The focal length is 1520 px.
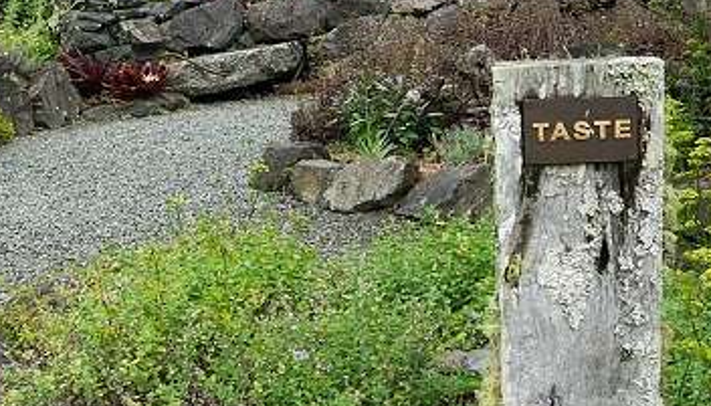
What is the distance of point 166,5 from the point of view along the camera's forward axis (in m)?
11.7

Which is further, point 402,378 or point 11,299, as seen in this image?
point 11,299

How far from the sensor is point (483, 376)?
3796 mm

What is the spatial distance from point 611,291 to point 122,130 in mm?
7042

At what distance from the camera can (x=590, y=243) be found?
3.13 metres

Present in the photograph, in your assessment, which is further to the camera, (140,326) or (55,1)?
(55,1)

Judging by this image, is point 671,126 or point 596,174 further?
point 671,126

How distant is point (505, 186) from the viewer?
10.2 ft

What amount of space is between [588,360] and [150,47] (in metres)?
8.68

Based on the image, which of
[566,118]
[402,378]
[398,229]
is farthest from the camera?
[398,229]

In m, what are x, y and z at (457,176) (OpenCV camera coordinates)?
(0.46, -0.12, 6.79)

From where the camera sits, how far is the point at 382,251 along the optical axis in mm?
4834

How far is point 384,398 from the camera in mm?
3935

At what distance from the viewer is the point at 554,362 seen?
10.5ft

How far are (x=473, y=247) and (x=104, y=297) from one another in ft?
3.86

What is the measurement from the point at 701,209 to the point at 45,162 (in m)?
4.52

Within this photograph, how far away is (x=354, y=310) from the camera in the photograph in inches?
164

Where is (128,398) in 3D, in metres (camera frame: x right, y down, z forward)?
(-0.61, 0.52, 4.03)

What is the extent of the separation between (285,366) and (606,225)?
1232mm

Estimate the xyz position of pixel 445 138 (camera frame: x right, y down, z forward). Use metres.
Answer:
(0.46, -0.33, 7.76)

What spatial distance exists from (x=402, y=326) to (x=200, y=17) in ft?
25.3

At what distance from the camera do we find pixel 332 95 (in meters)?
8.40

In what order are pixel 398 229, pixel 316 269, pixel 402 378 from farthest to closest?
pixel 398 229
pixel 316 269
pixel 402 378
